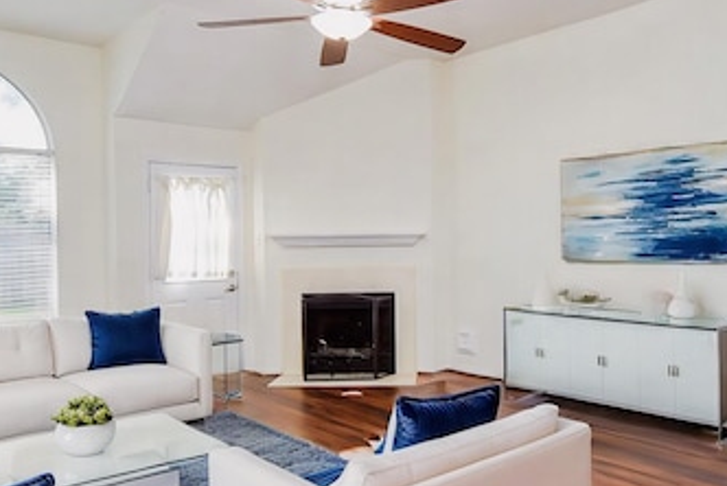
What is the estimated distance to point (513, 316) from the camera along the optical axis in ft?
17.3

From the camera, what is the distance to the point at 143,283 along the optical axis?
6161 millimetres

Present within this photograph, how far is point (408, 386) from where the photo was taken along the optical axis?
590cm

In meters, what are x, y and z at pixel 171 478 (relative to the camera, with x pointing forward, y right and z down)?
(3.16, -0.88, 1.11)

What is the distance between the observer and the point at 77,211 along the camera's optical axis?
6025 mm

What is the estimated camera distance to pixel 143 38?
209 inches

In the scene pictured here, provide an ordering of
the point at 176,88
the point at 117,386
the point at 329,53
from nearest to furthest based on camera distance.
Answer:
1. the point at 329,53
2. the point at 117,386
3. the point at 176,88

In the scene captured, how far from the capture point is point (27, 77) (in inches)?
228

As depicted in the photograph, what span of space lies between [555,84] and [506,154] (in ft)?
2.51

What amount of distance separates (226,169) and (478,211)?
2.56m

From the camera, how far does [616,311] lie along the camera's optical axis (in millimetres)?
4853

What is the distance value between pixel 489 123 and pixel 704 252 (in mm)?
2367

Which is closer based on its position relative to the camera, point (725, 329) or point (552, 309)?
point (725, 329)

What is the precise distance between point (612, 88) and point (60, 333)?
450 cm

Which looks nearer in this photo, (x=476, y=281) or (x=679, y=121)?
(x=679, y=121)

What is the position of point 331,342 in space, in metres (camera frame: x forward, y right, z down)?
(6.35, -0.28, 0.96)

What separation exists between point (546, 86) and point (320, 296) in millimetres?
2840

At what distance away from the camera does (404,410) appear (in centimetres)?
222

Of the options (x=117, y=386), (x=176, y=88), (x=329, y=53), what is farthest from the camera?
(x=176, y=88)

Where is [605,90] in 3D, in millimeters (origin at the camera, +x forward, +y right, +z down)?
(5072, 1945, -1213)

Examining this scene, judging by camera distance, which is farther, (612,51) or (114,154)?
(114,154)

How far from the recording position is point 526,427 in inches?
86.7

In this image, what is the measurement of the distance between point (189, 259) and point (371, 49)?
263 centimetres
